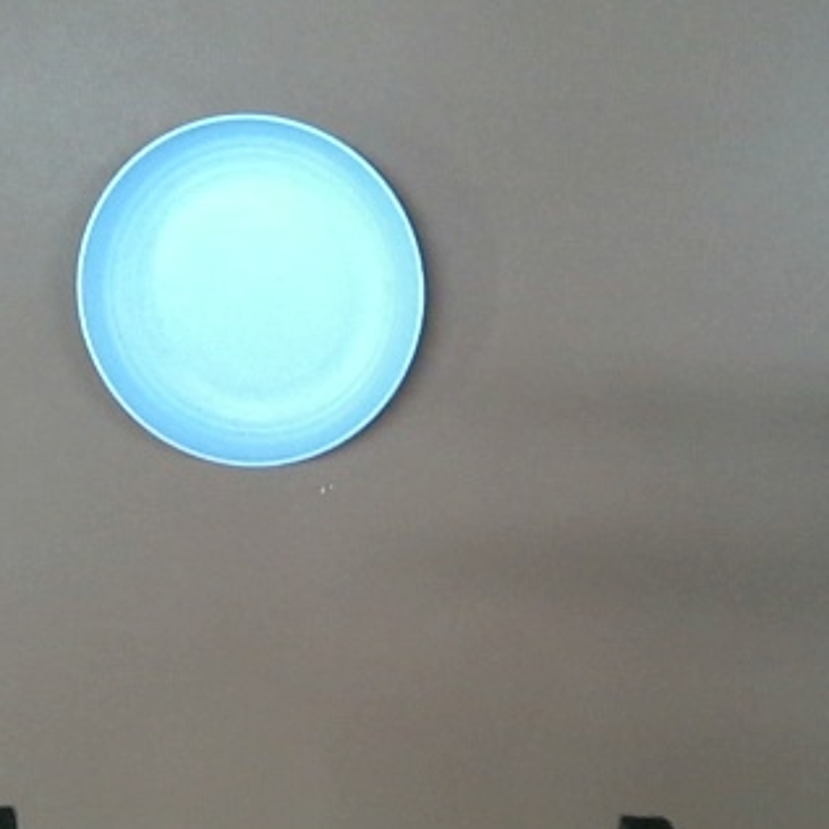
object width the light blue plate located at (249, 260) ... 19.7 cm
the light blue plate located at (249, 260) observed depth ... 59.0 cm
